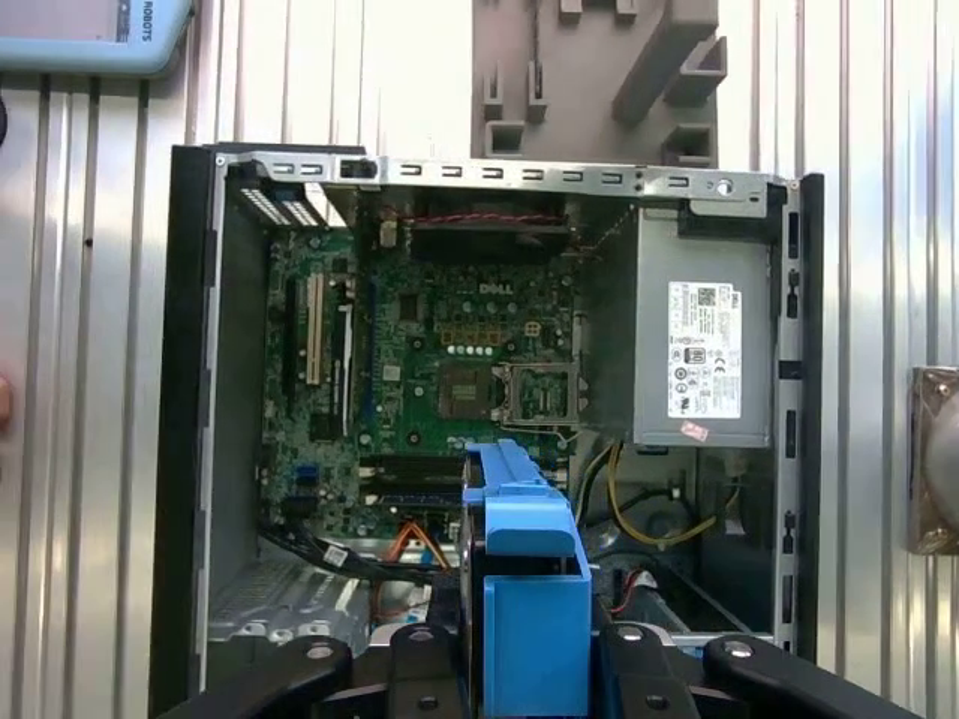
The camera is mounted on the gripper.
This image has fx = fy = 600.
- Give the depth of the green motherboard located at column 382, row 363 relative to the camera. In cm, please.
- It's roughly 47.3 cm from the lens.
